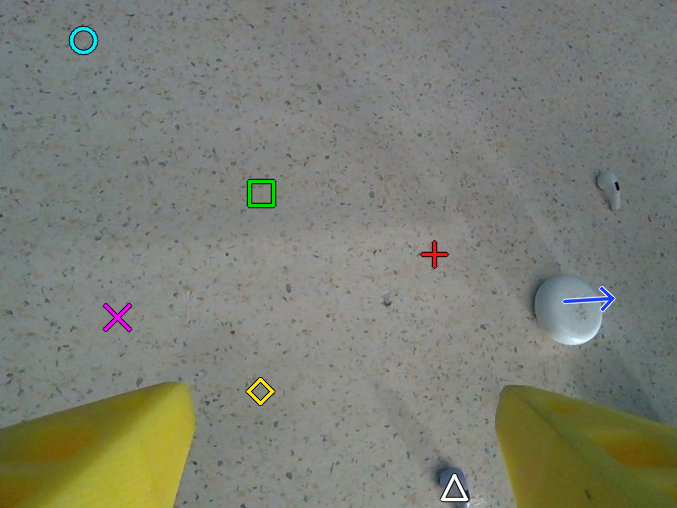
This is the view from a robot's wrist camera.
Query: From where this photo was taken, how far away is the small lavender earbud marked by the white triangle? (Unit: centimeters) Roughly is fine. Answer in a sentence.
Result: The range from the camera to the small lavender earbud marked by the white triangle is 24 cm.
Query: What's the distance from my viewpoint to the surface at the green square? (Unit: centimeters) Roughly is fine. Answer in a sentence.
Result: The surface at the green square is at a depth of 26 cm.
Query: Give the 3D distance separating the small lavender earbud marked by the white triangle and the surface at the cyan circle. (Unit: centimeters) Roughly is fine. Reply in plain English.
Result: Straight-line distance, the small lavender earbud marked by the white triangle to the surface at the cyan circle: 35 cm.
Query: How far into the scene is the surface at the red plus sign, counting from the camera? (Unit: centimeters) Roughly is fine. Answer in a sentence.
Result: The surface at the red plus sign sits 28 cm from the camera.
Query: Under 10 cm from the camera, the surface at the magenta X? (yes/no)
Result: No.
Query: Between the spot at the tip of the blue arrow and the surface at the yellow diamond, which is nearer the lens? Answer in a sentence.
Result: For the surface at the yellow diamond versus the spot at the tip of the blue arrow, closer to the camera is the surface at the yellow diamond.
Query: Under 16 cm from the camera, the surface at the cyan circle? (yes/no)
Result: No.
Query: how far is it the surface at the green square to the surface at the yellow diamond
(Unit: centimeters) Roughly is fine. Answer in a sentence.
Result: The distance from the surface at the green square to the surface at the yellow diamond is 12 cm.
